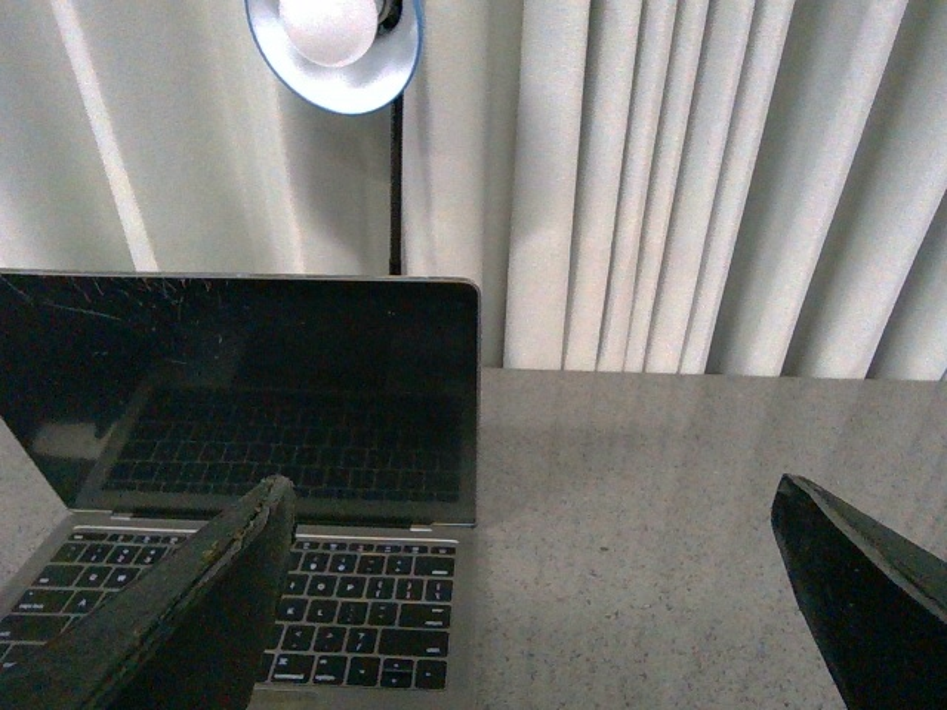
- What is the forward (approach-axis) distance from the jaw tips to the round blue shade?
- 0.361 meters
